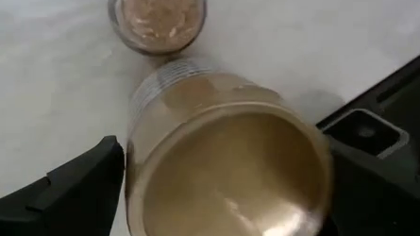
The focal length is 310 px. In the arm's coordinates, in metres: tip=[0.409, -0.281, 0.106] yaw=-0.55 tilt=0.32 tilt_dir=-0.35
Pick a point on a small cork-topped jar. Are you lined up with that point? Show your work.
Small cork-topped jar: pixel (159, 4)
Where the gripper would land: (218, 152)
Gap right in the image ≈ -0.016 m
Gap up in the image ≈ 0.050 m
Image right, in the arm's axes = (cos(yaw), sin(yaw)) = (cos(-0.55), sin(-0.55)) = (0.853, -0.523)
Image up, in the arm's axes = (-sin(yaw), cos(yaw)) = (0.523, 0.853)
Move = gap right × image right + gap up × image up = -0.016 × (0.853, -0.523) + 0.050 × (0.523, 0.853) = (0.013, 0.051) m
Goal = tip + move = (0.409, -0.281) + (0.013, 0.051) = (0.422, -0.230) m
Distance to move = √(0.013² + 0.051²) = 0.053 m
Lined up (within 0.02 m)? 0.053 ≥ 0.02, so no
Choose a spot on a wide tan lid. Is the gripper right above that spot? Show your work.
Wide tan lid: pixel (229, 177)
Where the gripper would land: (218, 152)
Gap right in the image ≈ -0.004 m
Gap up in the image ≈ 0.000 m
Image right, in the arm's axes = (cos(yaw), sin(yaw)) = (cos(-0.55), sin(-0.55)) = (0.853, -0.523)
Image up, in the arm's axes = (-sin(yaw), cos(yaw)) = (0.523, 0.853)
Move = gap right × image right + gap up × image up = -0.004 × (0.853, -0.523) + 0.000 × (0.523, 0.853) = (-0.003, 0.002) m
Goal = tip + move = (0.409, -0.281) + (-0.003, 0.002) = (0.406, -0.279) m
Distance to move = √((-0.003)² + 0.002²) = 0.004 m
Lined up (within 0.02 m)? 0.004 < 0.02, so yes
